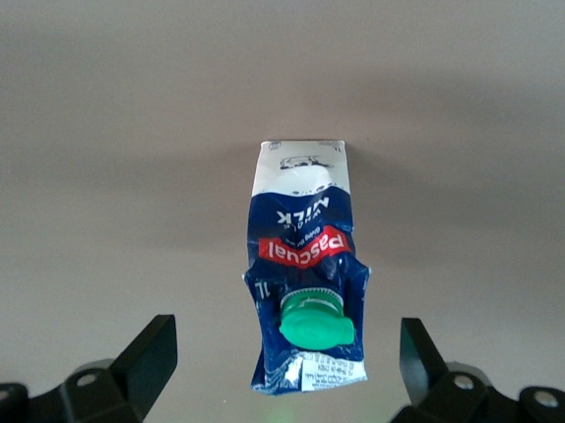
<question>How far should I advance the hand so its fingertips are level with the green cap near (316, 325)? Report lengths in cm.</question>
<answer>1.2 centimetres</answer>
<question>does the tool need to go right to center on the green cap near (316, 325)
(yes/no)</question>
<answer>Yes</answer>
